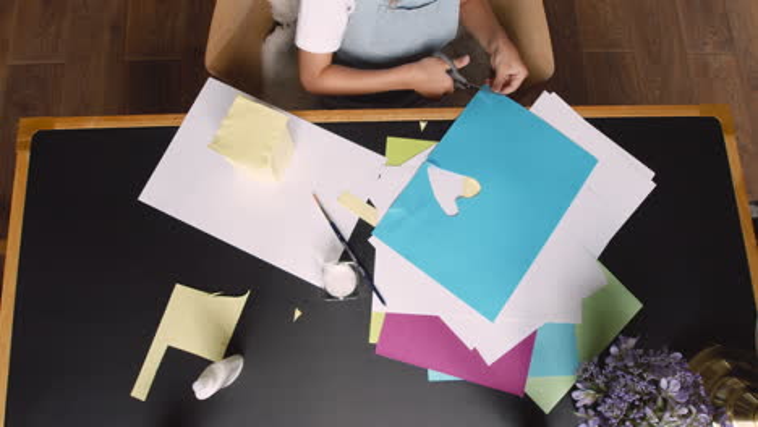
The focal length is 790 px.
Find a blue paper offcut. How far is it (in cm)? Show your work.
Location: (498, 211)
Edges: (436, 280), (543, 122)
Size in pixels = sqrt((543 - 436)^2 + (280 - 122)^2) = 191 px
Physical size: about 29.8 cm
Distance from the camera = focal length * physical size / size in pixels = 790 * 29.8 / 191 = 123.3 cm
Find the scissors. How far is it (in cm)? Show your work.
Location: (455, 73)
Edges: (438, 52), (470, 88)
Size in pixels = sqrt((470 - 438)^2 + (88 - 52)^2) = 48 px
Physical size: about 8.5 cm
Distance from the camera = focal length * physical size / size in pixels = 790 * 8.5 / 48 = 139.9 cm
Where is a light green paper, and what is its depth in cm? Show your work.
Location: (590, 337)
Edges: (538, 405), (625, 288)
Size in pixels = sqrt((625 - 538)^2 + (405 - 288)^2) = 146 px
Physical size: about 22.0 cm
Distance from the camera = focal length * physical size / size in pixels = 790 * 22.0 / 146 = 119.0 cm
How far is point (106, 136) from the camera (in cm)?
125.2
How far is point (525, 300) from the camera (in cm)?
119.3
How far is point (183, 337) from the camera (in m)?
1.16
